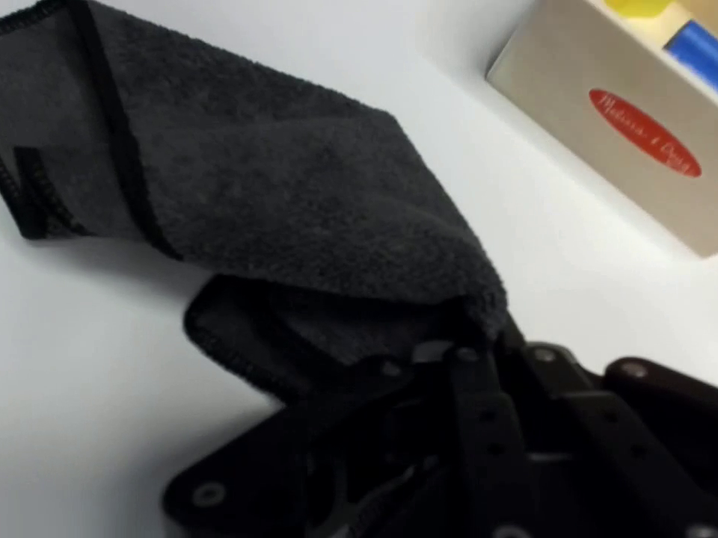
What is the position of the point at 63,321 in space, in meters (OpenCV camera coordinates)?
(-0.098, 0.018, 0.185)

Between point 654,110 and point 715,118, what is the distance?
0.072ft

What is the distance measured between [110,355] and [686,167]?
233 millimetres

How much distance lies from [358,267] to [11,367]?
11.9cm

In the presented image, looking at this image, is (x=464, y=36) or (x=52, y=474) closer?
(x=52, y=474)

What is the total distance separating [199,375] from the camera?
189 mm

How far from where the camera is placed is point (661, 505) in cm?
7.4

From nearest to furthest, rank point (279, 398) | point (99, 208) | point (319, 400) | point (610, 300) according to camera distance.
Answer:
1. point (319, 400)
2. point (99, 208)
3. point (279, 398)
4. point (610, 300)

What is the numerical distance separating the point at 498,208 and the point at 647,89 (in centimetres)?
7.2

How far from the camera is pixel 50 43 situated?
0.190 m

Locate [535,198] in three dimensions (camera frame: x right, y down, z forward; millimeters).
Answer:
(79, -32, 245)

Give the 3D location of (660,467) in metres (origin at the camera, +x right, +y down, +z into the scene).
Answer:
(0.046, 0.031, 0.083)

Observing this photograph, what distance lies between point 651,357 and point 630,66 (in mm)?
120

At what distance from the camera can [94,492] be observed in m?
0.172

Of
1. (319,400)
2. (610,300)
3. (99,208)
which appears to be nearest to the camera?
(319,400)

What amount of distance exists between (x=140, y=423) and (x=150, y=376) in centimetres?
1.5

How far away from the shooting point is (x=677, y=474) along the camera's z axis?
3.20 inches

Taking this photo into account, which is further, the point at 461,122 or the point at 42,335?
the point at 461,122

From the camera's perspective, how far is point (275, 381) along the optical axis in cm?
18.3

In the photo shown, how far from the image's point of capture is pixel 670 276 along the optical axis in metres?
0.248

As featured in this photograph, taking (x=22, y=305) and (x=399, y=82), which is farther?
(x=399, y=82)

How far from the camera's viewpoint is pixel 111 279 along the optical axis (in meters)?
0.193

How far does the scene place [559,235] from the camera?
0.241 m
